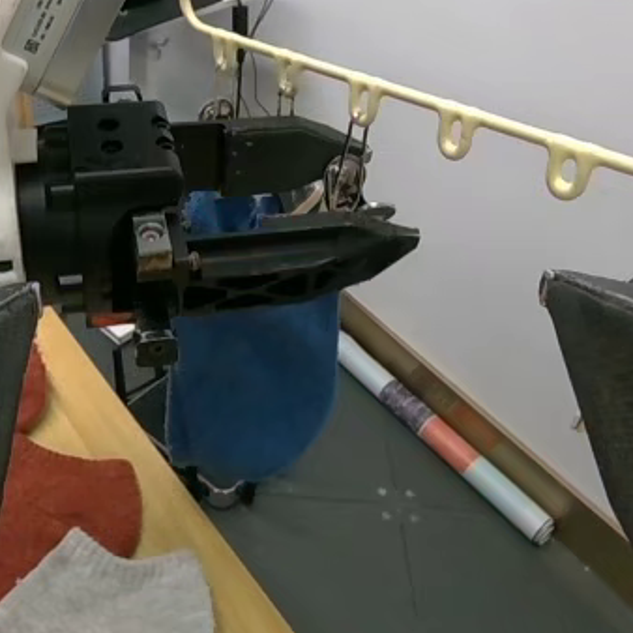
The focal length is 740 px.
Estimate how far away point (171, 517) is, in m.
0.375
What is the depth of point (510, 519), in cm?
112.9
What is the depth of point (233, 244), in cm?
20.3
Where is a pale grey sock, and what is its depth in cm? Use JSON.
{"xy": [92, 611], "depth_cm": 32.4}
